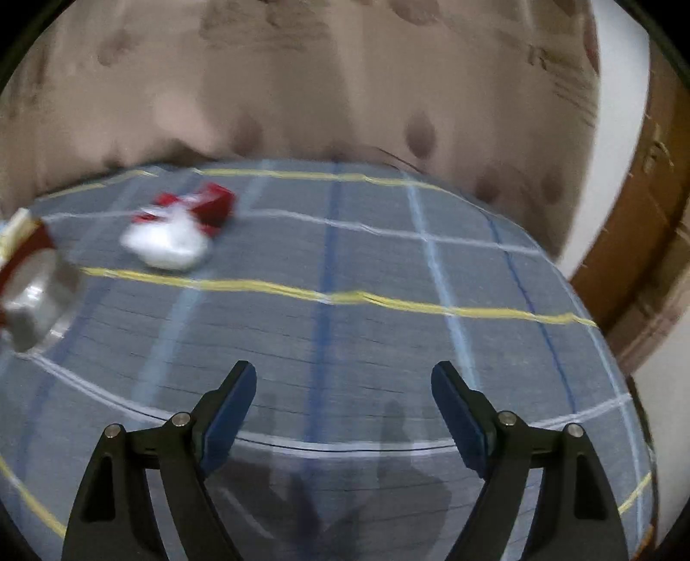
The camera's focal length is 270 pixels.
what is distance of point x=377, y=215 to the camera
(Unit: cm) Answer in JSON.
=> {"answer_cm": 29.8}
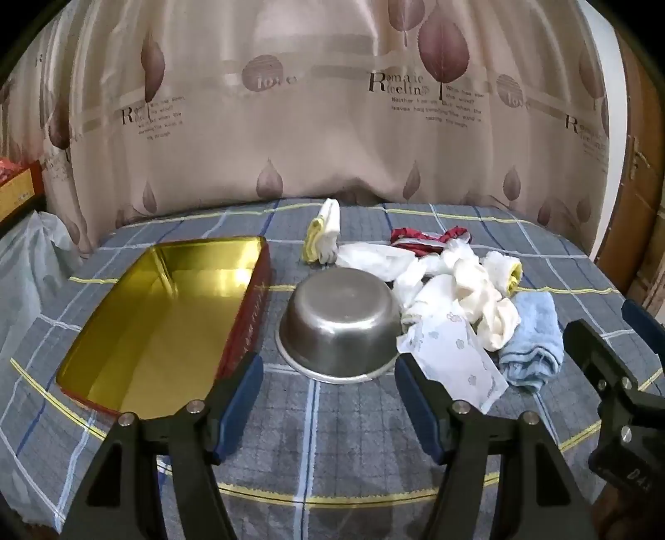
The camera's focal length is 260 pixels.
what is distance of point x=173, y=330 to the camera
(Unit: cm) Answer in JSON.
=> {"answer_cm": 23.2}
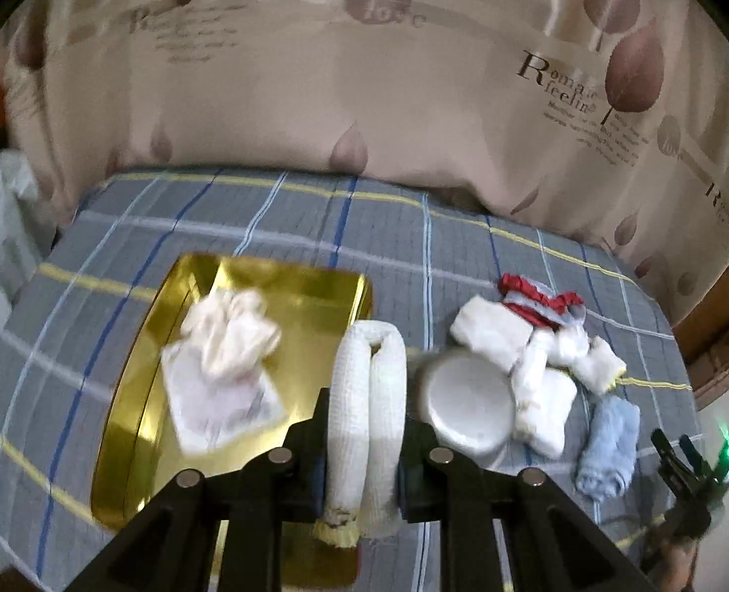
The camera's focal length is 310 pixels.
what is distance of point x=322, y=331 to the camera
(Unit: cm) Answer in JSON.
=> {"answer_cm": 26.7}
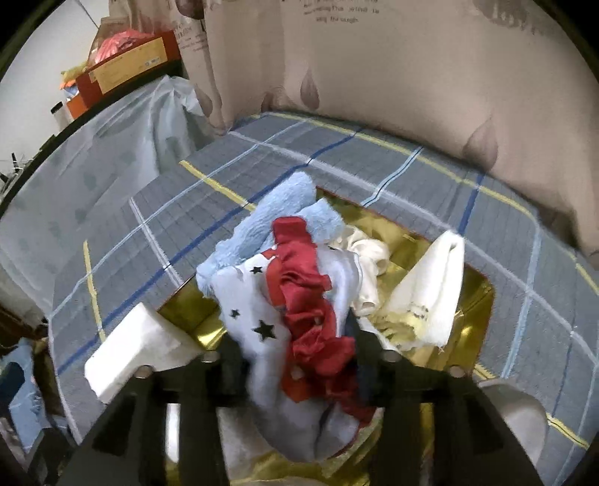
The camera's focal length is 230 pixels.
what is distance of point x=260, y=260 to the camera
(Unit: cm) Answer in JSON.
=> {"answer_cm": 10.4}
